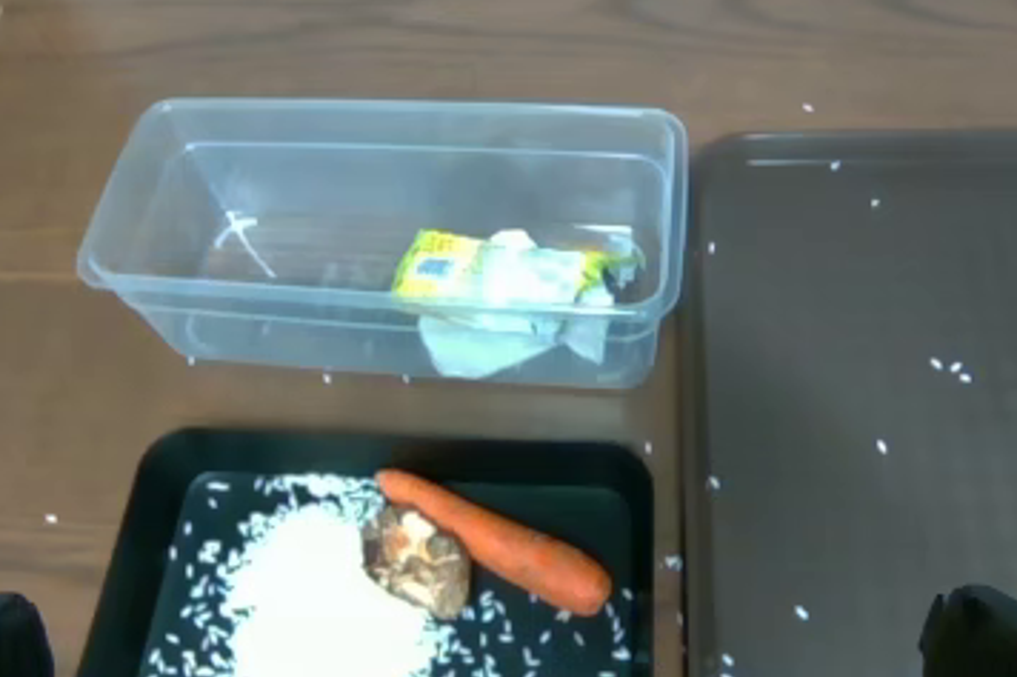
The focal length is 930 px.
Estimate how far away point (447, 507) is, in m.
0.477
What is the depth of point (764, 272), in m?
0.550
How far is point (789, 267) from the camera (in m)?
0.550
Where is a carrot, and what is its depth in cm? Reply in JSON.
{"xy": [512, 549], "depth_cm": 45.7}
